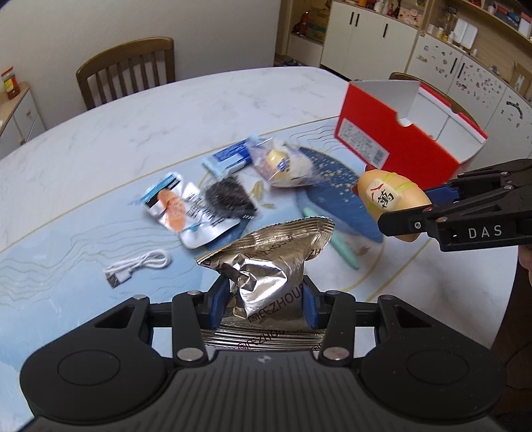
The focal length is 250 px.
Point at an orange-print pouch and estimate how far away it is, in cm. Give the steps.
Pixel: (176, 203)
Edge pixels: (174, 231), (201, 195)
Size in the image = √((201 - 174)² + (231 - 195)²) = 45 px
Physical size ≈ 5.1 cm
Depth = focal length × physical size / size in the image = 250 × 5.1 / 45 = 28.3 cm
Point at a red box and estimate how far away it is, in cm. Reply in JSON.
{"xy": [401, 128], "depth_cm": 27.9}
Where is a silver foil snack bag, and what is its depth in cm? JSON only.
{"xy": [265, 261], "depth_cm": 13.1}
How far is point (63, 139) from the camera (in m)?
0.356
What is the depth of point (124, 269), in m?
0.220
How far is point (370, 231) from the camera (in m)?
0.285
